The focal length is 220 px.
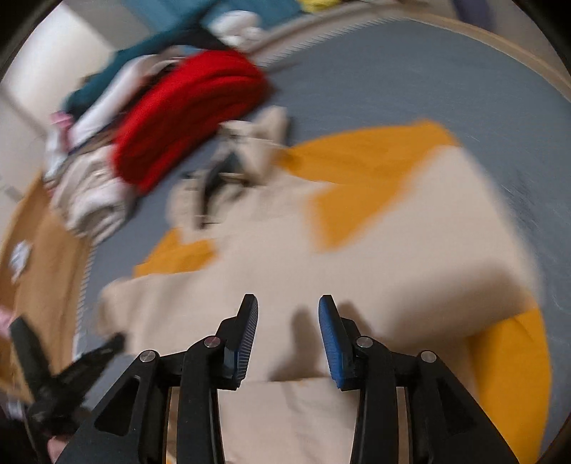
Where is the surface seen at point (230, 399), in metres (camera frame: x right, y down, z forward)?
(-0.063, 0.180, 0.198)

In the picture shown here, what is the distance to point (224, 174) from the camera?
1.144 feet

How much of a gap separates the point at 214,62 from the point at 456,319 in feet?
2.378

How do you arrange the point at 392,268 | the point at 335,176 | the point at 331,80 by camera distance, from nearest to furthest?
the point at 392,268
the point at 335,176
the point at 331,80

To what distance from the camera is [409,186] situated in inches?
8.39

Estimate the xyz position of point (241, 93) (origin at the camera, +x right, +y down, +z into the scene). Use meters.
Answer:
(-0.121, -0.398, 0.486)

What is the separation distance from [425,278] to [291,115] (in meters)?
0.423

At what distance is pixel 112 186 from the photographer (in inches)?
24.29

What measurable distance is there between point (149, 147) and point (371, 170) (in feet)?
2.083

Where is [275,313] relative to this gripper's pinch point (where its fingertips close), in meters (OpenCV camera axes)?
(-0.013, 0.042, 0.101)

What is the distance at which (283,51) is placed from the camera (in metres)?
0.758

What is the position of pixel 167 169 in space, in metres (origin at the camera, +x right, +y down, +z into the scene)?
(-0.406, -0.248, 0.649)

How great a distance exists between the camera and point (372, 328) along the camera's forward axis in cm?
17.4

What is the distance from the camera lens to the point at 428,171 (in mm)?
206

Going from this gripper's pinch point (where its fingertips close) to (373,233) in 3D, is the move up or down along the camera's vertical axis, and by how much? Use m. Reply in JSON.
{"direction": "up", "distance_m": 0.045}

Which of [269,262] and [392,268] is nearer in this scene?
[392,268]

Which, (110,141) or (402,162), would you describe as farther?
(110,141)

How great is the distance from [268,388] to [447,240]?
227 millimetres

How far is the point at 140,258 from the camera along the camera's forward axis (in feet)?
1.650

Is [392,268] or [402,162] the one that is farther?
[402,162]

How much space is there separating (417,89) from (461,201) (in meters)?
0.285

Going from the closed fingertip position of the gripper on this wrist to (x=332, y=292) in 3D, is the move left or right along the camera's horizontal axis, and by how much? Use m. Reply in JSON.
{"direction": "right", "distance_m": 0.044}

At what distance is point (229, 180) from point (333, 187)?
0.183 m

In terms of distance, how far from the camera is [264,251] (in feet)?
0.903

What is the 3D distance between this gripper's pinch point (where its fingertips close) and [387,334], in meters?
0.103

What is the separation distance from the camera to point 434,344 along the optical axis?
13.8 centimetres

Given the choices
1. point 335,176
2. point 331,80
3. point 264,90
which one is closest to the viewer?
point 335,176
